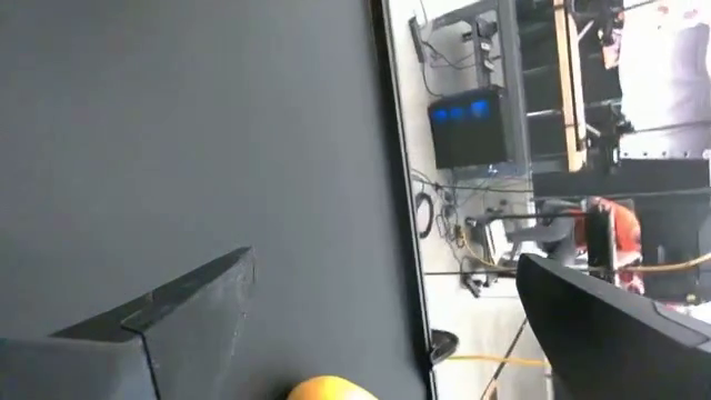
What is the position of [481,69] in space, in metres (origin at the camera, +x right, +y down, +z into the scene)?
(0.947, -1.017, 2.740)

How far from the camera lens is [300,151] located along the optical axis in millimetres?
350

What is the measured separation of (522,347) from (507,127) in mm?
2748

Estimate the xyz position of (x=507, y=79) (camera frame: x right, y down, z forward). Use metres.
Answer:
(1.043, -0.859, 2.499)

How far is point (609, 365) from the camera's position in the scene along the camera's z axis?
2.89 inches

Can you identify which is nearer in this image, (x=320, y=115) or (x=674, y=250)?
(x=320, y=115)

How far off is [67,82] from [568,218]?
3.373 meters

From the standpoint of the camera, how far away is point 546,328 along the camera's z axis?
0.093 meters

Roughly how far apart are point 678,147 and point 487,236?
1.449 meters

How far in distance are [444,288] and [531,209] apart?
1.263m

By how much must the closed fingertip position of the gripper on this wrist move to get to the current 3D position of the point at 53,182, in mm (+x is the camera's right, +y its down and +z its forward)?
(-180, -30, 90)

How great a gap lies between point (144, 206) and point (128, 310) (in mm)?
196

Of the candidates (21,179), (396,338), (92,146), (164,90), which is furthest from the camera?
(396,338)

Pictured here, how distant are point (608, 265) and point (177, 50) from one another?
294.1 centimetres

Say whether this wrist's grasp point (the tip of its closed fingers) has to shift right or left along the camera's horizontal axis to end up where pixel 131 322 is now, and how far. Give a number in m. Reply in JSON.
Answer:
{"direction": "left", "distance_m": 0.050}

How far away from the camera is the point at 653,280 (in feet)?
7.509

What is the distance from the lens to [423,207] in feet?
7.772

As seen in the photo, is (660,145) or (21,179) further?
(660,145)

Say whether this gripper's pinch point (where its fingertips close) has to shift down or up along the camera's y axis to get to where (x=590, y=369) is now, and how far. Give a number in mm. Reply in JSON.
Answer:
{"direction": "down", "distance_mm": 18}

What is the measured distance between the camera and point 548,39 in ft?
8.000

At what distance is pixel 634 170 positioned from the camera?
259.5cm

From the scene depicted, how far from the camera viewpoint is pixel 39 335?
0.627ft

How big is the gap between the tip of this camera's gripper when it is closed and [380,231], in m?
0.343

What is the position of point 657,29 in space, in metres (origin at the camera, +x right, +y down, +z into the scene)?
(2.166, -1.252, 2.581)

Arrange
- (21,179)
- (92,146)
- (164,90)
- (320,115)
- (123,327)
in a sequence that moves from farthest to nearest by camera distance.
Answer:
(320,115) > (164,90) > (92,146) > (21,179) > (123,327)

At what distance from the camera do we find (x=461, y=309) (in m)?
2.806

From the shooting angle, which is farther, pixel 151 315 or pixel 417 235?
pixel 417 235
